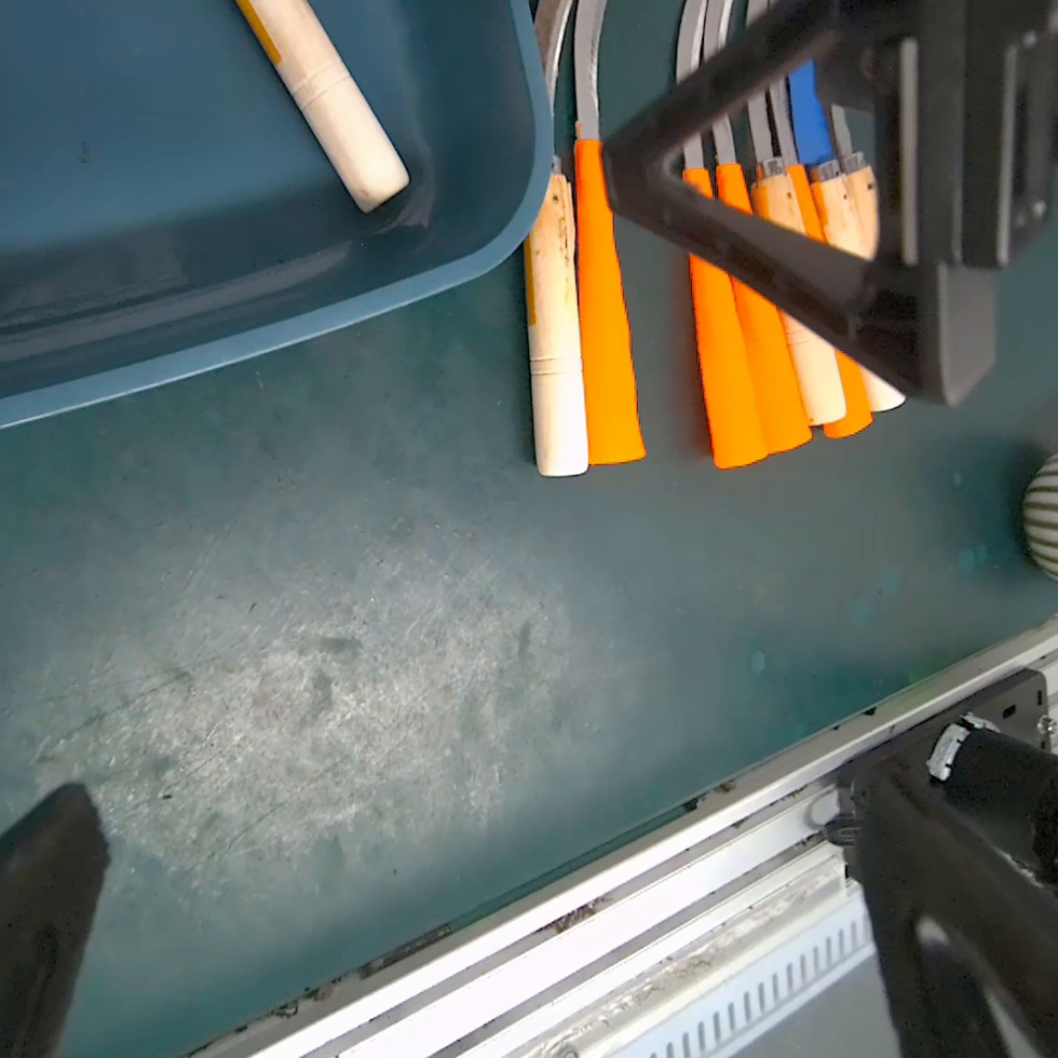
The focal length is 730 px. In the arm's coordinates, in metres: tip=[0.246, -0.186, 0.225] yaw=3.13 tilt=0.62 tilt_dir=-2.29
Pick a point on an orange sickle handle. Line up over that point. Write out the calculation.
Orange sickle handle: pixel (606, 320)
Where the gripper would land: (232, 561)
Offset right in the image ≈ 0.167 m
Offset up in the image ≈ 0.097 m
Image right, in the arm's axes = (cos(yaw), sin(yaw)) = (cos(3.13), sin(3.13)) = (-1.000, 0.012)
Image up, in the arm's axes = (-sin(yaw), cos(yaw)) = (-0.012, -1.000)
Move = offset right · image right + offset up · image up = 0.167 · (-1.000, 0.012) + 0.097 · (-0.012, -1.000) = (-0.168, -0.095) m
Target = tip + move = (0.246, -0.186) + (-0.168, -0.095) = (0.078, -0.281) m
Length of the move = √((-0.168)² + (-0.095)²) = 0.193 m
Already lined up (within 0.02 m)? 0.193 ≥ 0.02, so no
